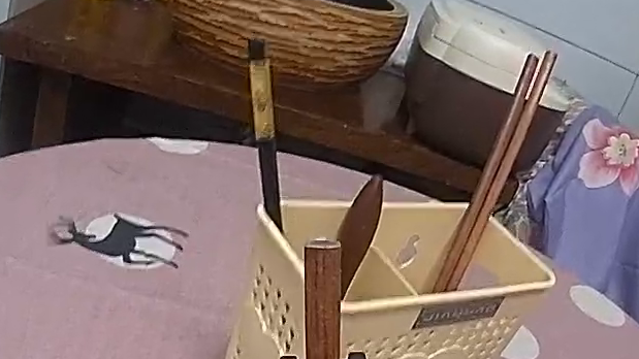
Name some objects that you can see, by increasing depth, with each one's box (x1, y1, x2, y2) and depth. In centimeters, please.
- black chopstick: [248, 39, 284, 231]; 24.7 cm
- wooden spoon: [337, 175, 384, 294]; 29.3 cm

